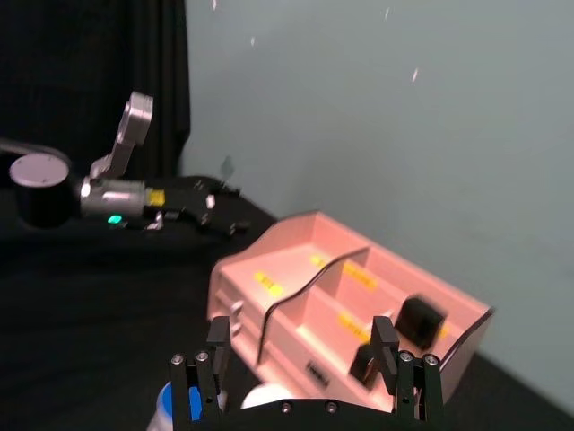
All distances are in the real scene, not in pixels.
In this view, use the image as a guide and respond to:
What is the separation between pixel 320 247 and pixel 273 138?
1.188 feet

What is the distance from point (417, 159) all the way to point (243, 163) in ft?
1.606

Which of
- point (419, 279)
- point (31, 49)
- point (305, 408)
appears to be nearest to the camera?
point (305, 408)

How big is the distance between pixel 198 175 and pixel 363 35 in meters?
0.684

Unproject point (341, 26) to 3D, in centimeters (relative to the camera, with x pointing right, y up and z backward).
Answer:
(10.3, 34.4, -63.8)

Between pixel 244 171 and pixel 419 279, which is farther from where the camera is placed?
pixel 244 171

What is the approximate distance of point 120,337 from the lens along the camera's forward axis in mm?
440

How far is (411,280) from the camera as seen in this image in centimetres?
44.7

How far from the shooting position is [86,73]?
2.969 ft

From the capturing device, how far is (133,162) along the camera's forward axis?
1102 mm

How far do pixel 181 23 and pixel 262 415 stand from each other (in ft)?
3.739

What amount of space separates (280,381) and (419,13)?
1.816 ft

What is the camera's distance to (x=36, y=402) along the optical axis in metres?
0.348

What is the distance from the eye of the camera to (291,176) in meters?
0.799

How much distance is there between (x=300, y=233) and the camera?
1.807 ft

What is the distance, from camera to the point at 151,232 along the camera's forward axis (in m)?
0.477

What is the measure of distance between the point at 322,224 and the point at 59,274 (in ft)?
1.329

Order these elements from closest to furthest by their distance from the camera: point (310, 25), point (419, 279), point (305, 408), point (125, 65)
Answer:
1. point (305, 408)
2. point (419, 279)
3. point (310, 25)
4. point (125, 65)

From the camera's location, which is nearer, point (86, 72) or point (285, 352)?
point (285, 352)

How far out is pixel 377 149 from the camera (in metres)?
0.622

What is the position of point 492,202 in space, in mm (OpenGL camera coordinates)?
(294, 19, -495)

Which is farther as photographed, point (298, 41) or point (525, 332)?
point (298, 41)

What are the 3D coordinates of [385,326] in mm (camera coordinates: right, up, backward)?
(44, -48, -153)
